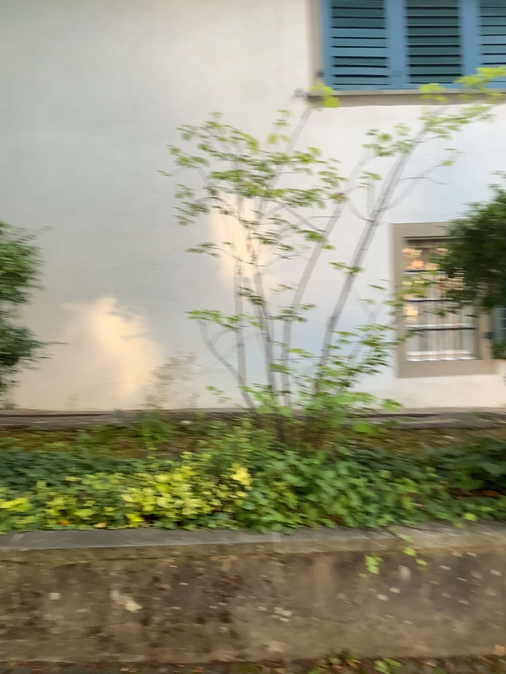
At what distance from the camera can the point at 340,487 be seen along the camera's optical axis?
250 centimetres

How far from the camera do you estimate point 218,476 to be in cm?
252

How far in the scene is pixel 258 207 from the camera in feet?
11.0

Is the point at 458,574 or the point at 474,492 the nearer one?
the point at 458,574

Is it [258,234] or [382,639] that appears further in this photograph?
[258,234]

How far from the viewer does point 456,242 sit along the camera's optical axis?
9.50 ft

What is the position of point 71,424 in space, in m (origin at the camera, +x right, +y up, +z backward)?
(-1.31, -0.68, -4.05)

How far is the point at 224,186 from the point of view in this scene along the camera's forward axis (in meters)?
3.20

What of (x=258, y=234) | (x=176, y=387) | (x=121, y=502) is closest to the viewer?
(x=121, y=502)

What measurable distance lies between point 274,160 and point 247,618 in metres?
2.11

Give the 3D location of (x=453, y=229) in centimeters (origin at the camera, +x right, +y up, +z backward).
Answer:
(102, 51, -283)

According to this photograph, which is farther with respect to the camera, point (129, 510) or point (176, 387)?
point (176, 387)

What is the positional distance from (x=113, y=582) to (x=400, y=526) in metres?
1.16

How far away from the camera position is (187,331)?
489 cm

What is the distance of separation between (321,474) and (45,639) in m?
1.29

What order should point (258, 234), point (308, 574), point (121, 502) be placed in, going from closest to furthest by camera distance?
point (308, 574) → point (121, 502) → point (258, 234)

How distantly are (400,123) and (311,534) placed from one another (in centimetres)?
222

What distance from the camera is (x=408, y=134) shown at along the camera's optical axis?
289 centimetres

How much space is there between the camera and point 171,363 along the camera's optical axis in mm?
4926

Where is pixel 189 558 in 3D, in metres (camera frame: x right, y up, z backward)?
(-0.24, -0.89, -2.18)

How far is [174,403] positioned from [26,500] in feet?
8.06

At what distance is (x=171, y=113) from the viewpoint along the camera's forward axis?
3.47 m

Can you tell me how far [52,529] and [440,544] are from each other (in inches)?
61.4
